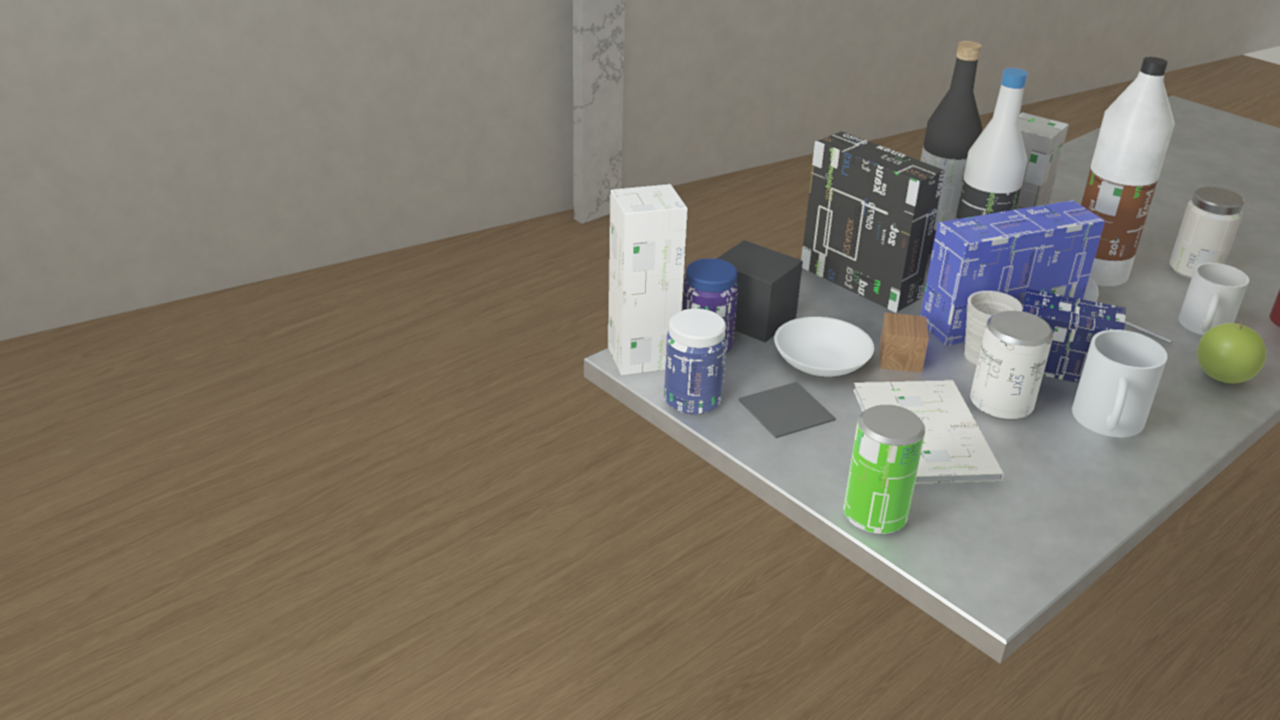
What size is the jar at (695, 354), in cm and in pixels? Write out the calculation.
Real size ≈ 12.0 cm
Edges: (692, 413), (698, 309)
Size in the image = √((698 - 692)² + (413 - 309)²) = 104 px
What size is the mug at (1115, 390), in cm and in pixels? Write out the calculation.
Real size ≈ 12.5 cm
Edges: (1101, 433), (1134, 333)
Size in the image = √((1134 - 1101)² + (433 - 333)²) = 105 px
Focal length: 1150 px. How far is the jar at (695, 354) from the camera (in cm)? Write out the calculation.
Depth = focal length · real size / size in the image = 1150 · 12.0 / 104 = 132.7 cm
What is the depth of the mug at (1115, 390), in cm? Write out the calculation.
Depth = focal length · real size / size in the image = 1150 · 12.5 / 105 = 136.9 cm
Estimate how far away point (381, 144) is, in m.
3.346
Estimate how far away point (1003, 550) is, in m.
1.166
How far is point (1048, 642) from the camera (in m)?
2.268
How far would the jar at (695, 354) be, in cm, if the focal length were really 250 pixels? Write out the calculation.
Depth = focal length · real size / size in the image = 250 · 12.0 / 104 = 28.8 cm
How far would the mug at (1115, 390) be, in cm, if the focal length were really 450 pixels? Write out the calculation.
Depth = focal length · real size / size in the image = 450 · 12.5 / 105 = 53.6 cm
